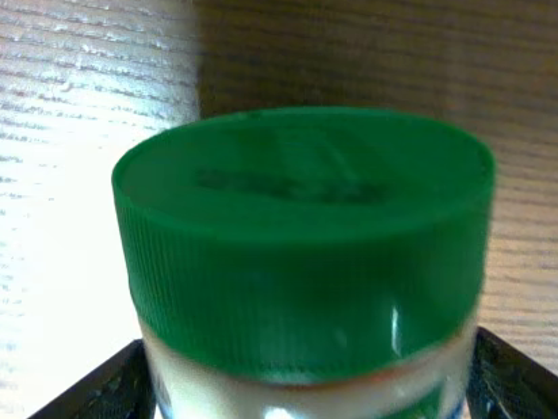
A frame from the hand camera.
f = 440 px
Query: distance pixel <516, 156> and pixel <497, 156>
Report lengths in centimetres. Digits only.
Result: 0.6
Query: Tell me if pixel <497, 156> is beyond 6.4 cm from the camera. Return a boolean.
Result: true
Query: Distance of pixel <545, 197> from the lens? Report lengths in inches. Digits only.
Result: 4.9
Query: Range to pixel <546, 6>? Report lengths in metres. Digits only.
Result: 0.101
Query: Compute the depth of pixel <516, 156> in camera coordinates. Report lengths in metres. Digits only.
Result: 0.118
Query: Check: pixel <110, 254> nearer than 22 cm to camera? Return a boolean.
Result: true
